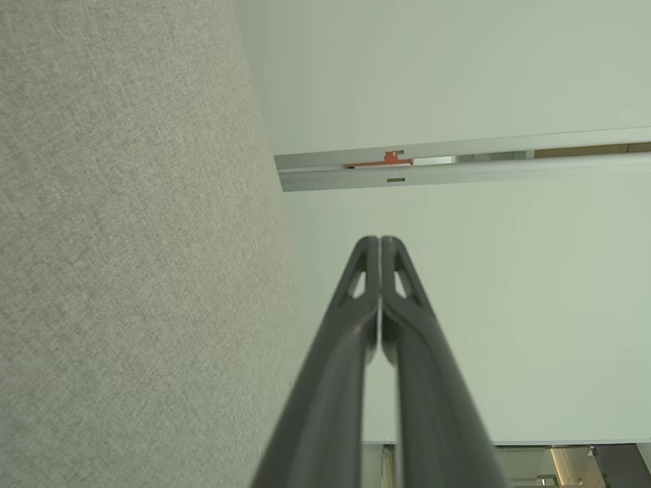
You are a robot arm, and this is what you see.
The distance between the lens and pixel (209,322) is 274 mm.
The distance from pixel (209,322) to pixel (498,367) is 933 mm.
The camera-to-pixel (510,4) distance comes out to 548 mm.
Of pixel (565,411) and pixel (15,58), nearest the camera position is pixel (15,58).
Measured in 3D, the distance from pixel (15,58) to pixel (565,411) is 1338 mm.
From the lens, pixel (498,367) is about 986 mm away.
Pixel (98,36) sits 188 mm from the camera.
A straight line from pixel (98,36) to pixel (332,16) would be 511 mm long.
